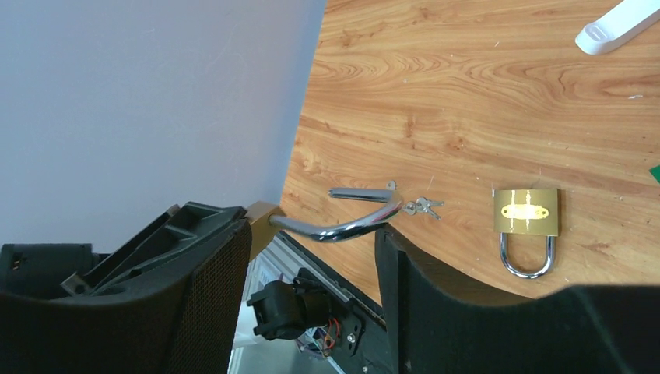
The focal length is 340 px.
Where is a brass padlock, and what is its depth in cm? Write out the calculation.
Location: (525, 206)
Endpoints: (526, 189), (528, 278)
Apparent span = sqrt((528 - 526)^2 + (278 - 189)^2) = 89 px
Actual span ≈ 9.8 cm
Distance = focal length * actual span / apparent span = 340 * 9.8 / 89 = 37.4 cm
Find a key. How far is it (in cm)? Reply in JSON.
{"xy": [423, 206], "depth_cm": 48.8}
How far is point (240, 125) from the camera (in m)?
0.749
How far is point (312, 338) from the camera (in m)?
0.644
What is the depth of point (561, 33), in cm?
37.0
